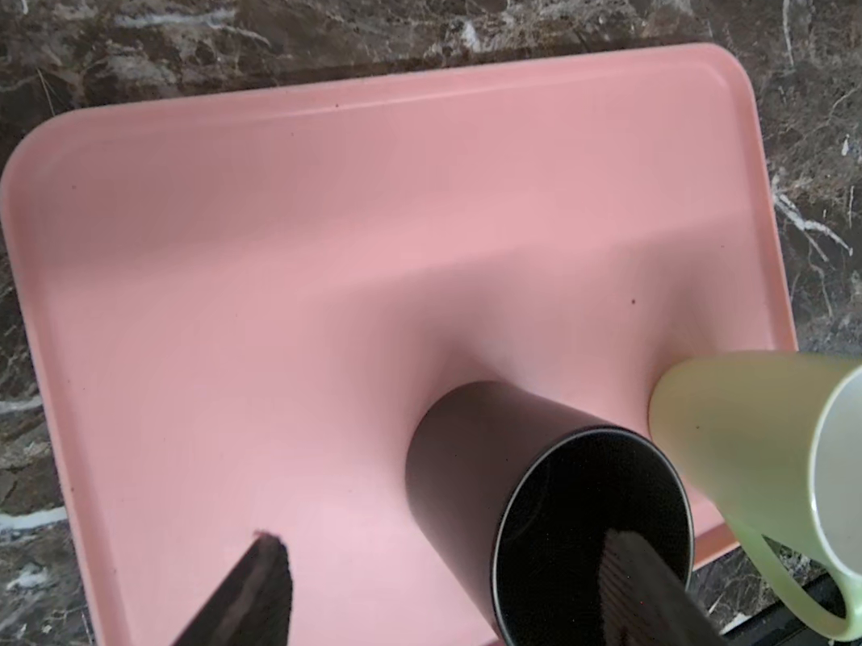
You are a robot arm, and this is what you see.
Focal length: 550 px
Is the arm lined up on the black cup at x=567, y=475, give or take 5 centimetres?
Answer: no
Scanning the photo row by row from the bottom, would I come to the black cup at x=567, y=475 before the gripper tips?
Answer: no
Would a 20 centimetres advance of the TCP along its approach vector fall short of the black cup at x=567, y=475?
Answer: no
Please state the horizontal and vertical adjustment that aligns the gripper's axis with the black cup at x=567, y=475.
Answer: right: 6.1 centimetres, down: 11.5 centimetres
